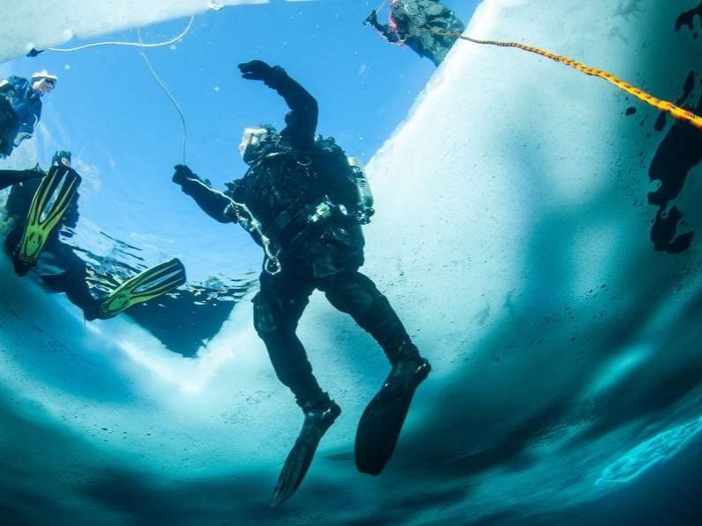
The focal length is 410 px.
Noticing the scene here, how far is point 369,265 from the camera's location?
20.1 ft

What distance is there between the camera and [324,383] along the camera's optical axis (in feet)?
24.6

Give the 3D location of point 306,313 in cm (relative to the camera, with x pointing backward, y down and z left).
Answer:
(-642, 78, 75)

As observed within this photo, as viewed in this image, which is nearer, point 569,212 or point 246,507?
point 569,212

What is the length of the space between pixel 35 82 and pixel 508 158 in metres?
5.82

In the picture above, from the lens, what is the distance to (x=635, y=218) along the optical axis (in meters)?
7.18

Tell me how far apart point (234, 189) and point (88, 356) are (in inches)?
165

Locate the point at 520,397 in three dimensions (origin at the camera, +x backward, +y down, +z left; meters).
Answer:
(-9.75, 2.94, -3.58)

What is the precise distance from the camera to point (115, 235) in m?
5.65

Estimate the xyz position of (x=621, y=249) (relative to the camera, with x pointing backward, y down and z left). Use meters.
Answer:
(-7.51, -0.21, -4.29)

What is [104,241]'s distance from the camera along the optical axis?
5657mm

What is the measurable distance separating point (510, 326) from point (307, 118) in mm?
5589

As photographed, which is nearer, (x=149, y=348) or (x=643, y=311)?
(x=149, y=348)

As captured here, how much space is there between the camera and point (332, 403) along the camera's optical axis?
14.8 ft

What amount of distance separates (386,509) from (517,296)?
881 cm

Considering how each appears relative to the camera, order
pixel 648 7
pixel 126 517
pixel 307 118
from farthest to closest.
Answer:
pixel 126 517 > pixel 648 7 > pixel 307 118

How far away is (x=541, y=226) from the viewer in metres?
6.54

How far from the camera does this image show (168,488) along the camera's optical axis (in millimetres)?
9177

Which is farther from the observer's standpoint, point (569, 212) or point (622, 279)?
point (622, 279)

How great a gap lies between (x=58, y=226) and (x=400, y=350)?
4160mm

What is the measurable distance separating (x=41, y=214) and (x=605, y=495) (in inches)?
1143

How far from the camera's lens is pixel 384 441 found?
3.22 m

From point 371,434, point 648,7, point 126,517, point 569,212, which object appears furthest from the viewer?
point 126,517
